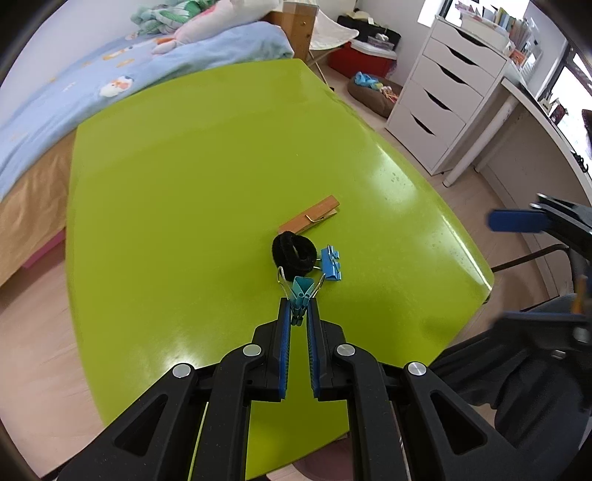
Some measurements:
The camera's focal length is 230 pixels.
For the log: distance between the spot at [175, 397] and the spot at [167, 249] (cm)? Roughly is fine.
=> 15
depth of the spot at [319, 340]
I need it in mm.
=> 85
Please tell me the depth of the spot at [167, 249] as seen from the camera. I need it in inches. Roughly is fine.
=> 7
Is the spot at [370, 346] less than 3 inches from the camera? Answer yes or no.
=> No.
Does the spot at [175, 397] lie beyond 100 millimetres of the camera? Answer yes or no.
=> No.
